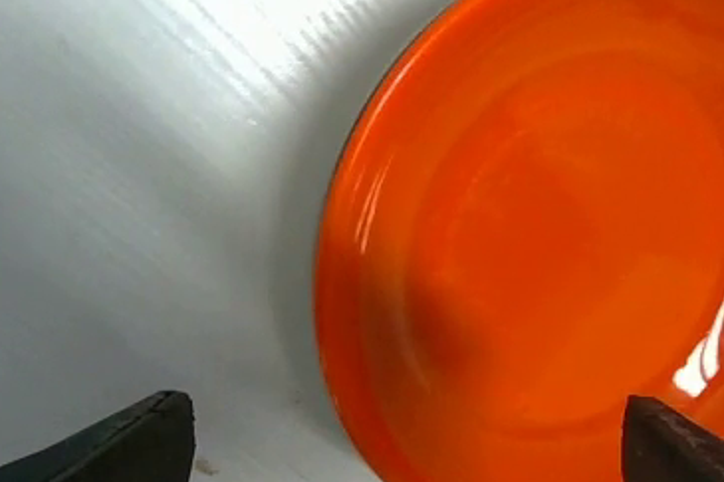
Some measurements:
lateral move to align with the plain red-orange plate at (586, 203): Right by 4.5 centimeters.
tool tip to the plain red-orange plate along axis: 7.3 centimeters.
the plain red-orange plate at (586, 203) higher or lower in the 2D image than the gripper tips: Higher.
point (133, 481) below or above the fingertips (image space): Below.
